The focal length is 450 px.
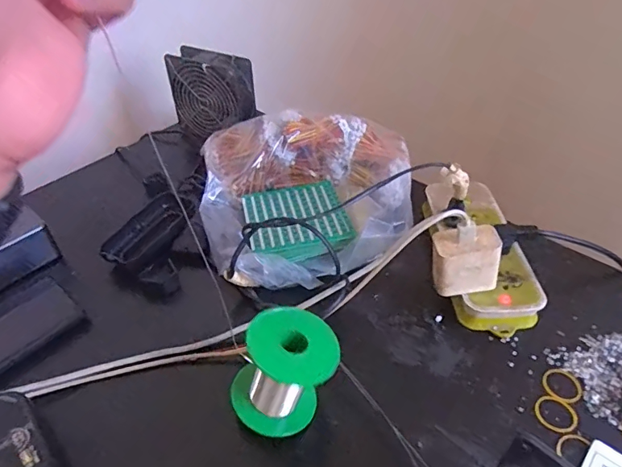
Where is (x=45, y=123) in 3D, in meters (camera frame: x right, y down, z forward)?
(-0.087, -0.036, 0.148)

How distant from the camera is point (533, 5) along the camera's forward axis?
2.993 ft

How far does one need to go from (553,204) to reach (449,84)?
34.7cm

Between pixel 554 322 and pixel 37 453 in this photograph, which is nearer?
pixel 37 453

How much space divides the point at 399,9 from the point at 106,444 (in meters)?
0.864

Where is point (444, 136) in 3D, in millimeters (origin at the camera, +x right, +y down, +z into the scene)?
(301, -219, 1025)

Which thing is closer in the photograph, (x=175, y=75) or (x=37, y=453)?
(x=37, y=453)

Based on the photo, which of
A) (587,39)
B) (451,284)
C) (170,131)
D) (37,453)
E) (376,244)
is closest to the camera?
(37,453)

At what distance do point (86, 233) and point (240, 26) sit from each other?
38.4cm

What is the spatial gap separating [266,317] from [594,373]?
0.290 meters

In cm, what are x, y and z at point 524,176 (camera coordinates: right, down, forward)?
(47.8, -12.7, 101.2)

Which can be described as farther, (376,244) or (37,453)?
(376,244)

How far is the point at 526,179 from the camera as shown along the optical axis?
101.1 cm

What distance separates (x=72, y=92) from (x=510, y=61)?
1.000 metres

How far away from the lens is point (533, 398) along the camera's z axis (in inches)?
14.93

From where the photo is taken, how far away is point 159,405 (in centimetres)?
36.9

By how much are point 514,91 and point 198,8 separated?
69.4 centimetres

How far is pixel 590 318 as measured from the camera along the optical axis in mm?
434

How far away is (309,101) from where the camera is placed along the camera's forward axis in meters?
0.880

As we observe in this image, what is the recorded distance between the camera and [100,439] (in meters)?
0.356

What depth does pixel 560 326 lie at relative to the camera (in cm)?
43.0

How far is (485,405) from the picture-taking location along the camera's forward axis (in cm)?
37.6

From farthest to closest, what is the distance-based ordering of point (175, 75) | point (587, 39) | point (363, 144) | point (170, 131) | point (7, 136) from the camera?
1. point (587, 39)
2. point (170, 131)
3. point (175, 75)
4. point (363, 144)
5. point (7, 136)
